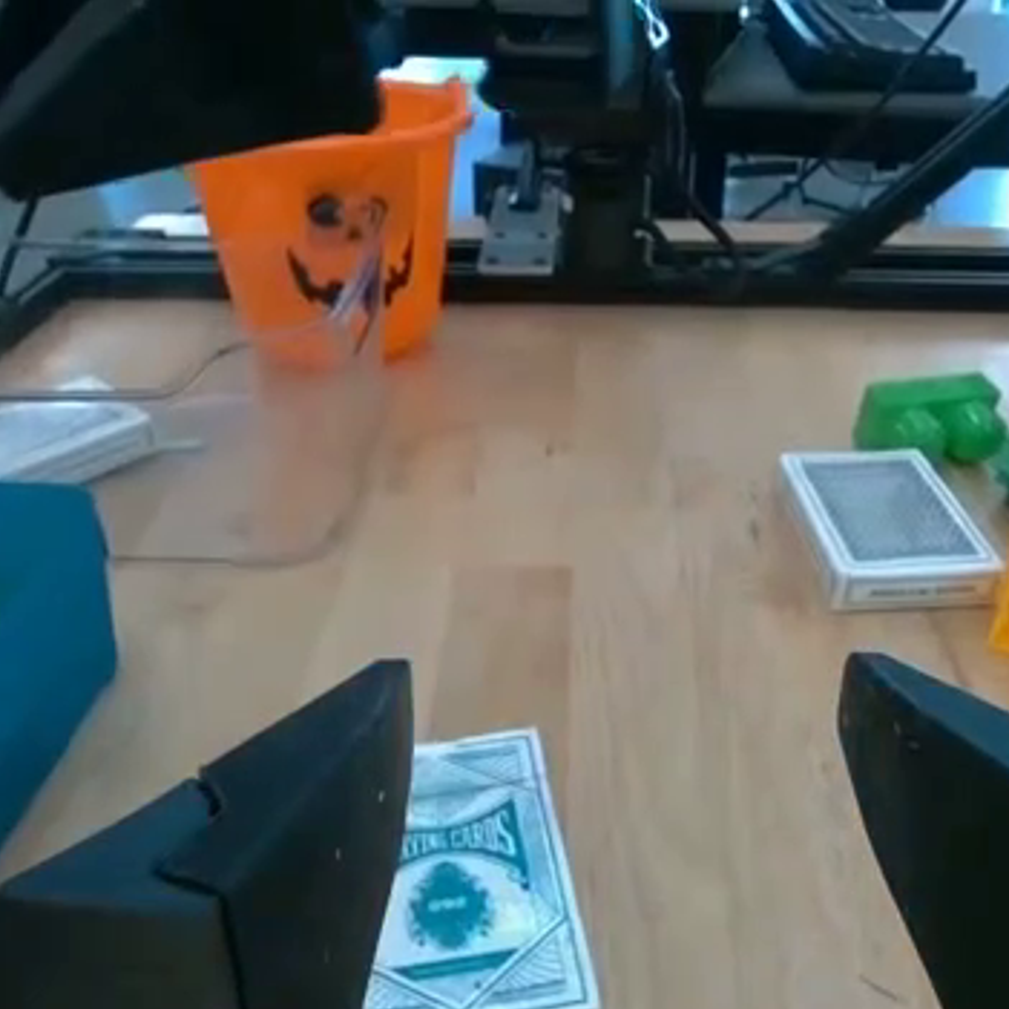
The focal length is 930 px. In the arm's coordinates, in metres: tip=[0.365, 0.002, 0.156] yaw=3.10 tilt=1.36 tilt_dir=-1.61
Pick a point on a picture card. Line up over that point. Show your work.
Picture card: pixel (467, 878)
Going straight down, the gripper lands: below the picture
Error right in the picture: about -0.029 m
Error up in the picture: about 0.077 m
Picture right, in the arm's axes = (cos(yaw), sin(yaw)) = (cos(3.10), sin(3.10)) = (-0.999, 0.042)
Picture up, in the arm's axes = (-sin(yaw), cos(yaw)) = (-0.042, -0.999)
Move = error right * picture right + error up * picture up = -0.029 * (-0.999, 0.042) + 0.077 * (-0.042, -0.999) = (0.026, -0.078) m
New position = tip + move = (0.365, 0.002) + (0.026, -0.078) = (0.391, -0.076) m
Length of the move = sqrt(0.026^2 + (-0.078)^2) = 0.082 m
Already lined up (within 0.02 m)? 0.082 >= 0.02, so no
